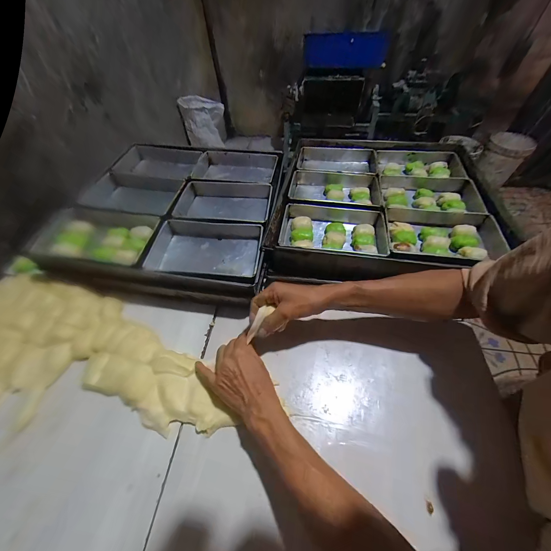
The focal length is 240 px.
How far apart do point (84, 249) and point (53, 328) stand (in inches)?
6.41

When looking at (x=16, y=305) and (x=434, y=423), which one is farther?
(x=16, y=305)

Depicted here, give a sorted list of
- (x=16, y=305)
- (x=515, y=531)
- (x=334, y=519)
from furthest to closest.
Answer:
(x=16, y=305) > (x=515, y=531) > (x=334, y=519)

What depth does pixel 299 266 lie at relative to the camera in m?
0.472

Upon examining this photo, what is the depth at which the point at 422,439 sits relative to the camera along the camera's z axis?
36.4cm

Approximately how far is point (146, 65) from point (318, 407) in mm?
1018

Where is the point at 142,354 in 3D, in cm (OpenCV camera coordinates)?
(-22.9, 13.7, 41.6)

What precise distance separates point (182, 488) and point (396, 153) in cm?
87.6

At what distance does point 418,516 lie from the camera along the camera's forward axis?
12.45 inches

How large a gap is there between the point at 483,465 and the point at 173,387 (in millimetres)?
464

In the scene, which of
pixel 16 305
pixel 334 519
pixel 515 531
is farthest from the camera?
pixel 16 305

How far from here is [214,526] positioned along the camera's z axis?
0.314 metres

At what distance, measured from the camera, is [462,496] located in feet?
1.052

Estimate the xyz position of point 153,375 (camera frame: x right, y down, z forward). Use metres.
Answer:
(-0.201, 0.165, 0.398)

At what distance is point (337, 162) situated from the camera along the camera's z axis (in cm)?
74.8

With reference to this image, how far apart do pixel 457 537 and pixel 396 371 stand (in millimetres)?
197

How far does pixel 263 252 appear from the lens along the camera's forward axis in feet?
1.499

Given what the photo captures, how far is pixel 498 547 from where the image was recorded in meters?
0.284

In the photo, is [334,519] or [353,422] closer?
[334,519]

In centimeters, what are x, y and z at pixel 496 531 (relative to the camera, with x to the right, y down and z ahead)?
(26.9, 31.1, 29.3)

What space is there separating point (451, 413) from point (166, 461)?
435mm

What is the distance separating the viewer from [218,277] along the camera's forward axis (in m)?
0.443

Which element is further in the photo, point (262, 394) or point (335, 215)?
point (335, 215)
